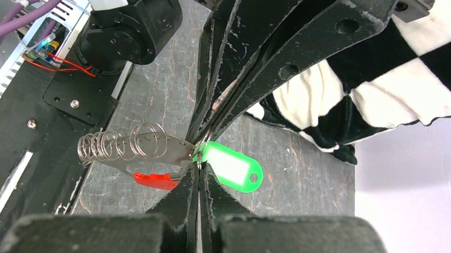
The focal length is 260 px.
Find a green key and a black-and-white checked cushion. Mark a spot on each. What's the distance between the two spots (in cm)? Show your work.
Green key: at (238, 170), depth ≈ 15.9 cm
Black-and-white checked cushion: at (384, 86), depth ≈ 42.6 cm
Difference in the image plane ≈ 29.6 cm
Depth difference = 42.6 − 15.9 = 26.7 cm
Straight-line distance = √(difference in the image plane² + depth difference²) = √(29.6² + 26.7²) = 39.9 cm
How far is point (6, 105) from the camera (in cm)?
28.5
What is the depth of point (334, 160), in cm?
70.8
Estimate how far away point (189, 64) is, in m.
0.465
